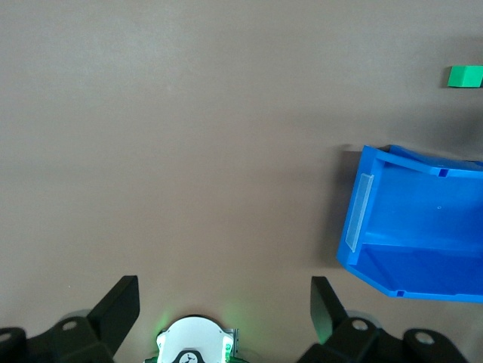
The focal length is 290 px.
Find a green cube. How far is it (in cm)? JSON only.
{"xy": [463, 76], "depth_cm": 48.7}
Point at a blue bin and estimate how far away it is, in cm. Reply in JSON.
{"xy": [411, 241], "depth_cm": 63.5}
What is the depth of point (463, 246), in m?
0.64
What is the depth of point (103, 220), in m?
0.61
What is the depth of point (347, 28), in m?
0.49
